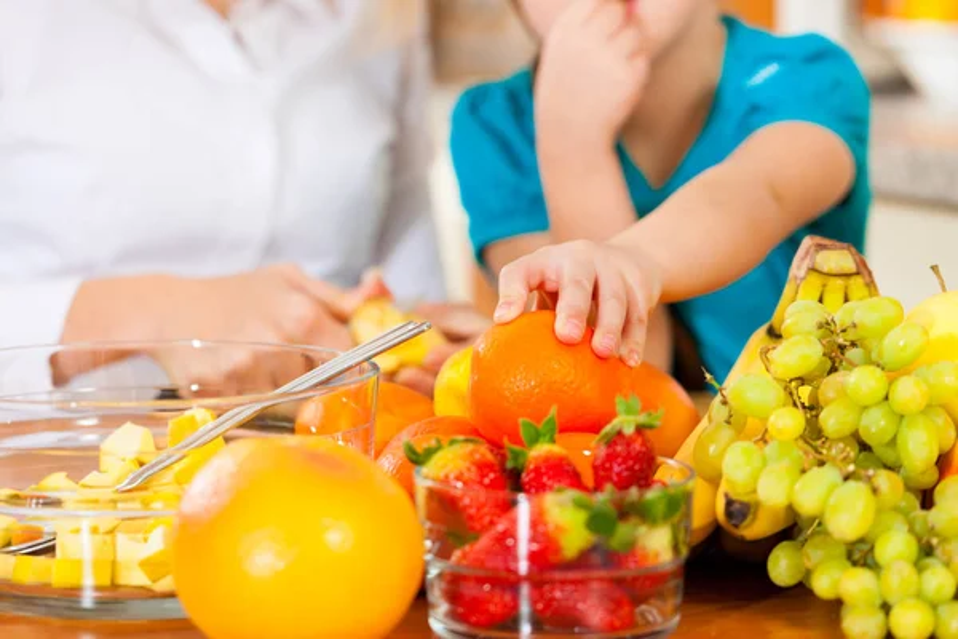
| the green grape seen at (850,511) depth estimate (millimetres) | 698 |
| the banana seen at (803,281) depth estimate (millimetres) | 818 |
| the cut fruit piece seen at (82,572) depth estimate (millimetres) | 765 |
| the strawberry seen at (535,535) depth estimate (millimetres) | 669 |
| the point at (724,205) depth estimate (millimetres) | 1087 |
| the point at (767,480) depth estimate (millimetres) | 718 |
